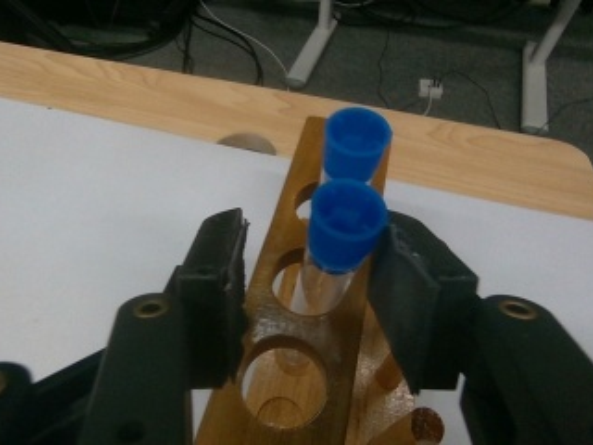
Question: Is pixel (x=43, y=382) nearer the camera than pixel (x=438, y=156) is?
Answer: yes

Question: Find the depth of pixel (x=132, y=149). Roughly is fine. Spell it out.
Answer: twenty-seven centimetres

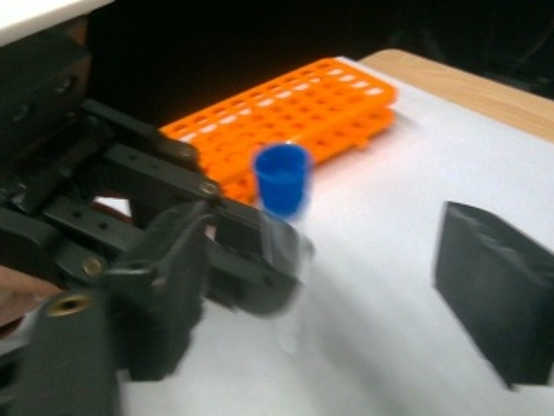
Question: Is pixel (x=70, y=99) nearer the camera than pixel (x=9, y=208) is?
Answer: no

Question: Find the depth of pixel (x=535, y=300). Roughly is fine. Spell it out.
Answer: seven centimetres

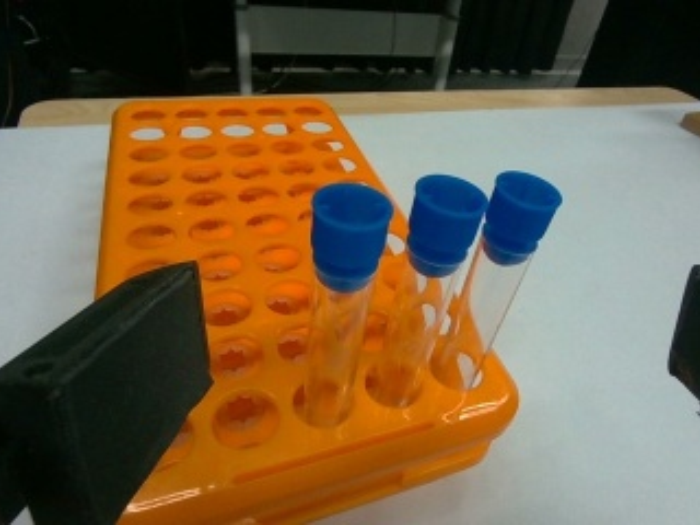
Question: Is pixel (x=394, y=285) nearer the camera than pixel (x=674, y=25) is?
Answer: yes

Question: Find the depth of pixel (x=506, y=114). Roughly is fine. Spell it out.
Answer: forty-six centimetres

